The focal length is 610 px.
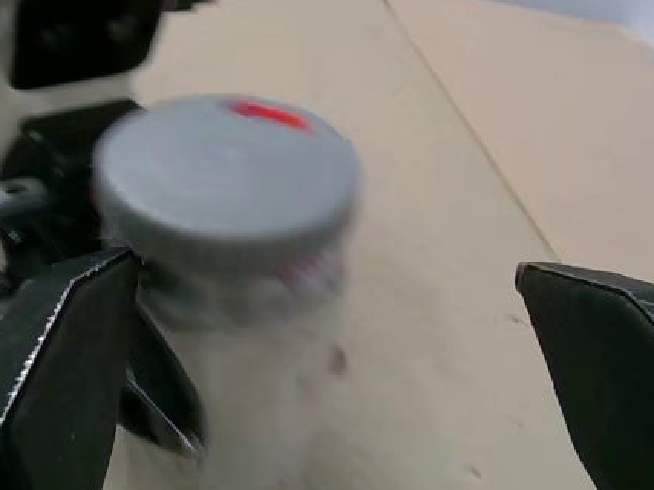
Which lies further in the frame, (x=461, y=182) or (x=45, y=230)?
(x=461, y=182)

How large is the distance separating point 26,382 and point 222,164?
59 millimetres

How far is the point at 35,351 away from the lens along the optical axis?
2.50 inches

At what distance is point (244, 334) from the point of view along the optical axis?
11.5 cm

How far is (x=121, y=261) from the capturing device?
97mm

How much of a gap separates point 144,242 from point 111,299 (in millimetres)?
20

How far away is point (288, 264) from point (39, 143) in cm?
9.3

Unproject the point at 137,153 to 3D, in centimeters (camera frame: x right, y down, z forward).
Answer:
(-3.6, -1.7, 11.1)

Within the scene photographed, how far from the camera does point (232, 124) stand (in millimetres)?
125

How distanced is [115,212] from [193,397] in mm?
43

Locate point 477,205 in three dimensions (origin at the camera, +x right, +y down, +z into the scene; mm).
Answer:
(97, -26, 398)

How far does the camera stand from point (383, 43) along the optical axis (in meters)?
0.55

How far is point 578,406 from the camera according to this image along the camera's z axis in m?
0.09

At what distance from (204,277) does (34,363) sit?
1.75 inches

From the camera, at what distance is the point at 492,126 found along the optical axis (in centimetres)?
48.4

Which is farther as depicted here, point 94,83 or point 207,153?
point 94,83

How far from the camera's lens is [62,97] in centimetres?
16.1

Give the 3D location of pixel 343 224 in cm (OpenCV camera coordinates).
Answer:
(0.3, -0.4, 11.3)

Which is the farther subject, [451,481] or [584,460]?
[451,481]

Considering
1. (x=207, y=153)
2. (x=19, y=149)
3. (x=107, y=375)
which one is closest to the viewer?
(x=107, y=375)

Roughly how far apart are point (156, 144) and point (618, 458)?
0.09 meters

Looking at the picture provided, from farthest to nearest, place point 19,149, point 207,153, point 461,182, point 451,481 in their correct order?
point 461,182 > point 451,481 > point 19,149 > point 207,153

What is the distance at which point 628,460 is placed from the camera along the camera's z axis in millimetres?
78
